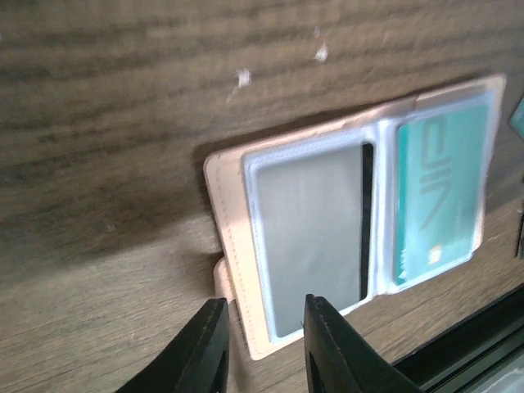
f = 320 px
Determine whether the gripper fingers lie to the left or right of the card holder located at (336, 210) in image coordinates.
A) right
B) left
B) left
To end up at the teal card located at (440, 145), should the card holder located at (336, 210) be nudged left or right?
A) left
B) right
B) right
For the card holder located at (336, 210) to reach the teal card, which vertical direction in the image does it need to move?
A) up
B) down
A) up
